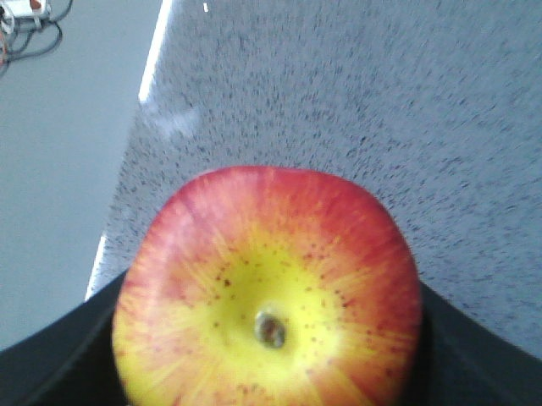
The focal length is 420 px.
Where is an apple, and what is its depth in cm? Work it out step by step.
Location: (269, 292)
Edges: (123, 285), (419, 285)
Size in the image = 419 − 123 = 296 px
Physical size ≈ 5.8 cm
Distance from the camera = focal length × physical size ÷ size in the image = 420 × 5.8 ÷ 296 = 8.2 cm
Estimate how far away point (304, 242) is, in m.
0.081
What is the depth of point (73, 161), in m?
1.289
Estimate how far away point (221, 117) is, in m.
0.342
